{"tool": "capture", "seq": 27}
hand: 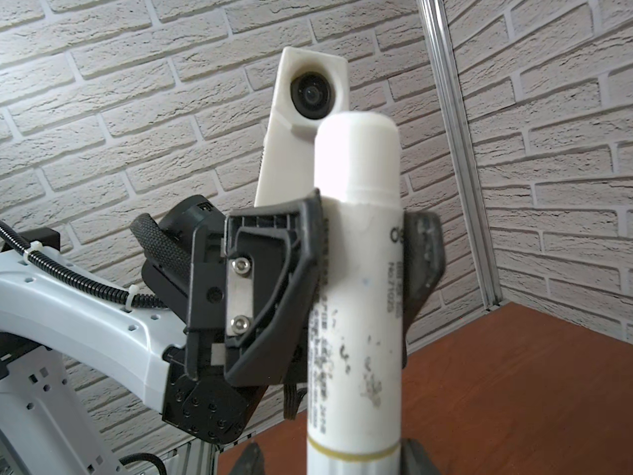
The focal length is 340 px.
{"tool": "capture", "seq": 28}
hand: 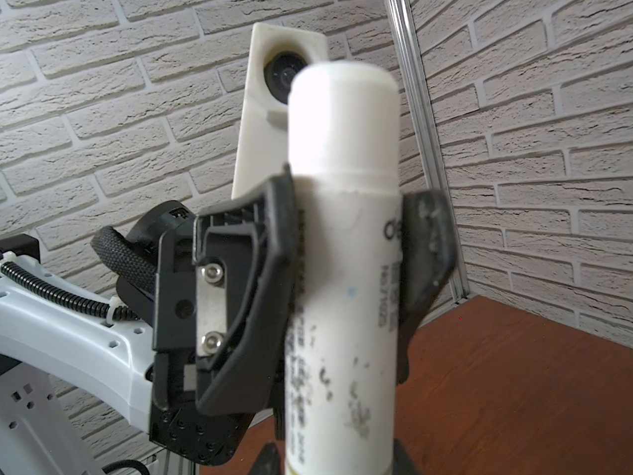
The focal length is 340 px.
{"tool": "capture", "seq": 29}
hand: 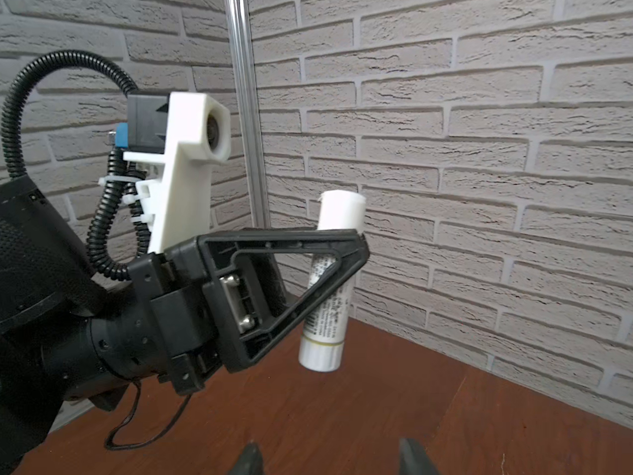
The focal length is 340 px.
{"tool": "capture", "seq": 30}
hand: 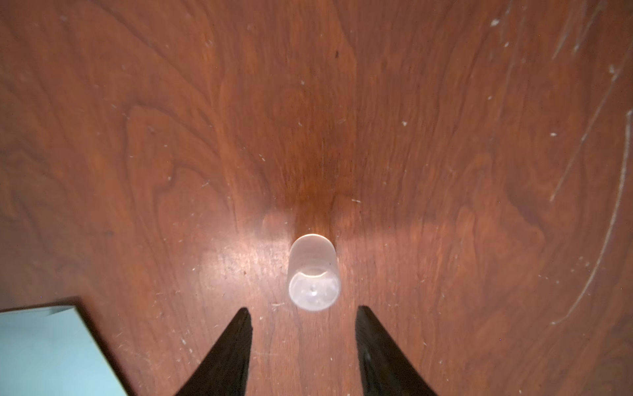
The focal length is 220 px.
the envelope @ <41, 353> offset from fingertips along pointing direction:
2.8 cm
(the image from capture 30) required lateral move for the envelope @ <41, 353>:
left
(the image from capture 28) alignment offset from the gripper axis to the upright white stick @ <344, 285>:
right: 0.4 cm / up: 5.7 cm
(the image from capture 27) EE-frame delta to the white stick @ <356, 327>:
right: 0.7 cm / up: 4.0 cm / forward: 0.3 cm
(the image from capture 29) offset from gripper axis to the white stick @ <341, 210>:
right: 0.8 cm / up: 3.4 cm
